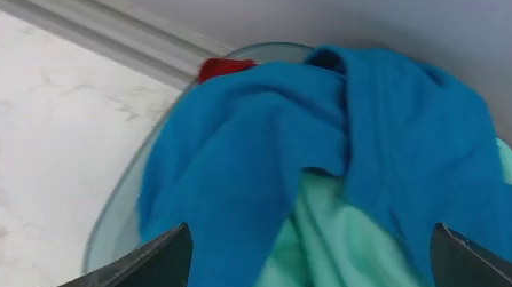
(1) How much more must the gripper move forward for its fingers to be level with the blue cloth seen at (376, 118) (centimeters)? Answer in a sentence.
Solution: Depth-wise, along the approach, the blue cloth seen at (376, 118) lies in front of the fingers by 10.6cm.
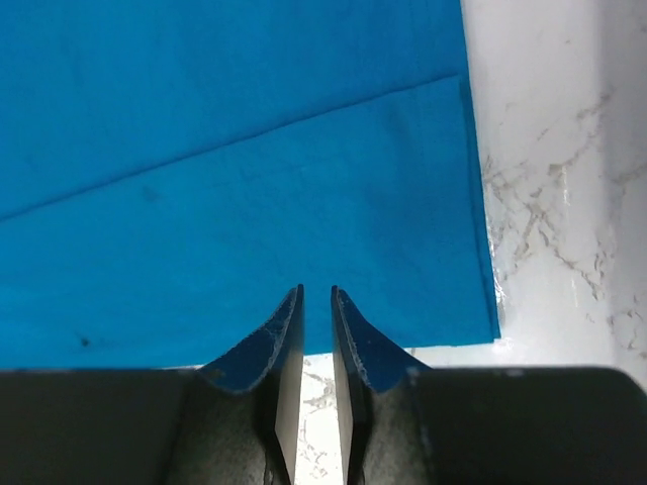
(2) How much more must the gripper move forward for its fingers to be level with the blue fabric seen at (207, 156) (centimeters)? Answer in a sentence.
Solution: Depth-wise, along the approach, the blue fabric lies in front of the fingers by 8.5cm.
